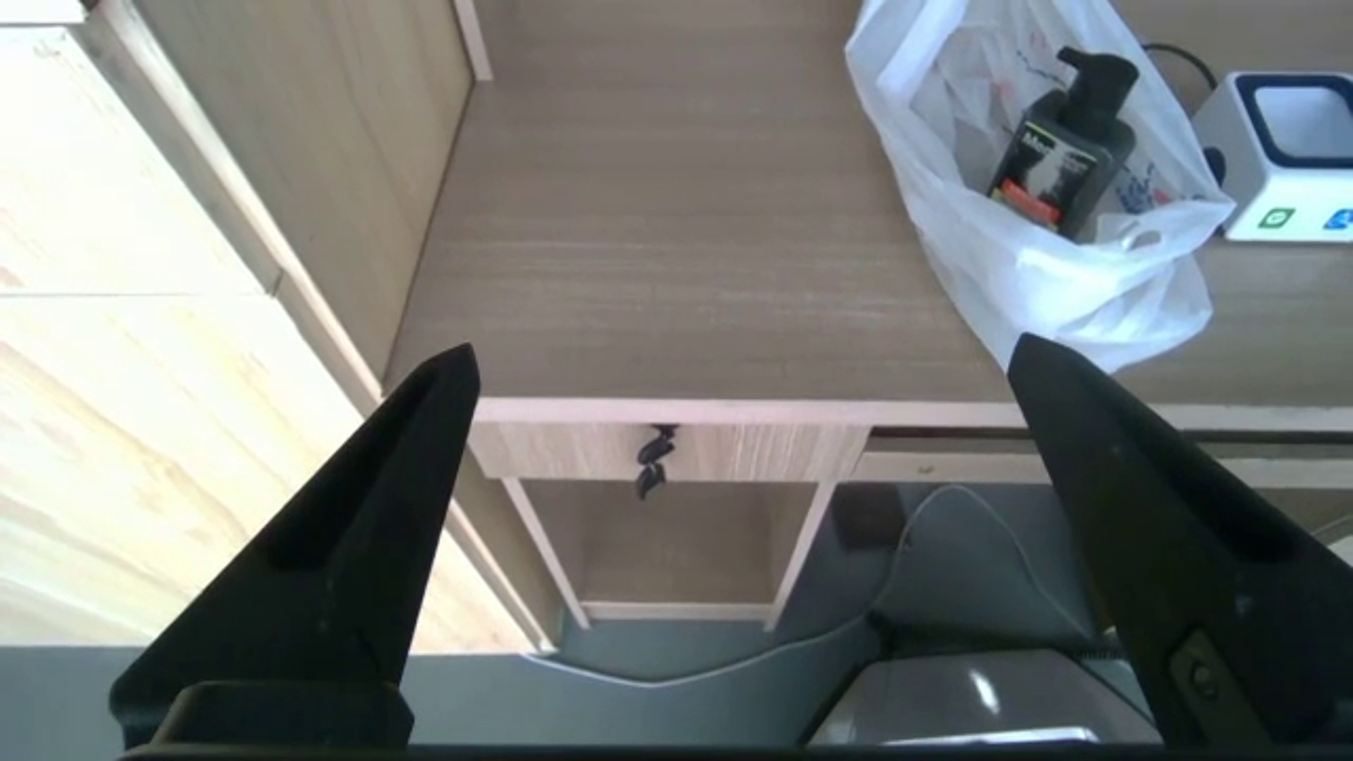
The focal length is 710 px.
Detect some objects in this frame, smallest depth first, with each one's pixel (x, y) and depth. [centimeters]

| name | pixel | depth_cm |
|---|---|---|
| black pump bottle | [1066, 149] | 42.7 |
| white payment speaker box | [1280, 144] | 47.7 |
| light wood cabinet | [688, 275] | 48.6 |
| white plastic bag | [943, 85] | 57.8 |

